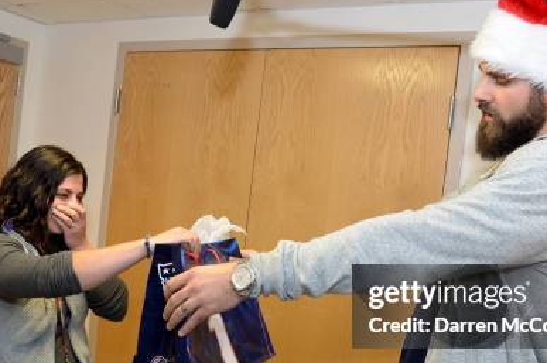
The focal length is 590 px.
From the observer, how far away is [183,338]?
3.94 ft

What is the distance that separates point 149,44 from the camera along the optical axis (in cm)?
280

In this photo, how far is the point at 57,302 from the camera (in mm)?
1595

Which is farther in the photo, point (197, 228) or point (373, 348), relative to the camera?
point (373, 348)

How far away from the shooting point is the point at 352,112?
2.28 m

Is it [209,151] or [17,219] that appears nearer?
[17,219]

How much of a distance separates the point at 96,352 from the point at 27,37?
5.36 ft

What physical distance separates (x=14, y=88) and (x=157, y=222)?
1075mm

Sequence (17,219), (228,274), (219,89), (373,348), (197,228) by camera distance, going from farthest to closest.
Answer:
(219,89)
(373,348)
(17,219)
(197,228)
(228,274)

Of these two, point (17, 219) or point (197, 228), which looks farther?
point (17, 219)

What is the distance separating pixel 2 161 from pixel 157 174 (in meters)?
0.89

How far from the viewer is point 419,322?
121 cm

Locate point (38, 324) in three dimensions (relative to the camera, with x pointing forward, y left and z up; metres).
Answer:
(1.53, 0.61, -0.37)

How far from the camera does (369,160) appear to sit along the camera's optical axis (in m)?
2.24

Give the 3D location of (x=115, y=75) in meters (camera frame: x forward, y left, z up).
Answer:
(2.91, 0.77, 0.51)

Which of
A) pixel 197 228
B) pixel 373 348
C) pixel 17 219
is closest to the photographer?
pixel 197 228

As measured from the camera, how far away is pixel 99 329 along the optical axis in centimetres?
284

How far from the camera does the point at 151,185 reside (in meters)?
2.74

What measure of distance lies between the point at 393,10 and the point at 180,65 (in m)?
0.98

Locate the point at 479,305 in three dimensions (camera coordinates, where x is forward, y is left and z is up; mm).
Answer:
(1111, -389, -235)

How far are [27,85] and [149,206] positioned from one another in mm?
1005

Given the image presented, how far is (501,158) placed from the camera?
1229 millimetres

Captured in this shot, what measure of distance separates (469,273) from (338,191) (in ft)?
4.12
